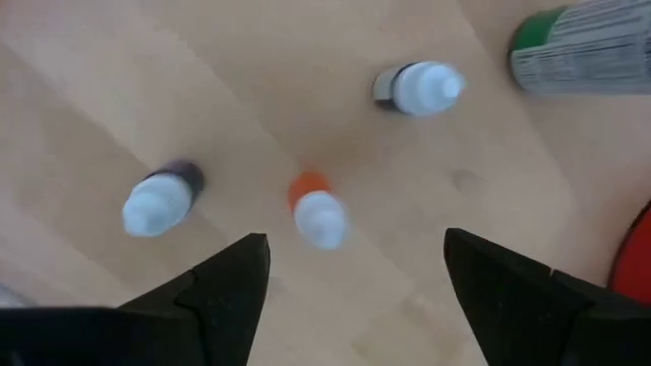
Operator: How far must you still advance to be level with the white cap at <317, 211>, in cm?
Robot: It's 0.6 cm.
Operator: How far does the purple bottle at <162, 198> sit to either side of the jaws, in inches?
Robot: 2.6 in left or so.
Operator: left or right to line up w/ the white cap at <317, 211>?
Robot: Pretty sure it's left.
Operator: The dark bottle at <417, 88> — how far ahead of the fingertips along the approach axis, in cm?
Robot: Estimated 1.3 cm.
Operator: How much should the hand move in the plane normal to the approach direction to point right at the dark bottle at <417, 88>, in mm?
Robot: The sideways and vertical offset from the gripper's axis to the dark bottle at <417, 88> is 18 mm right and 48 mm up.
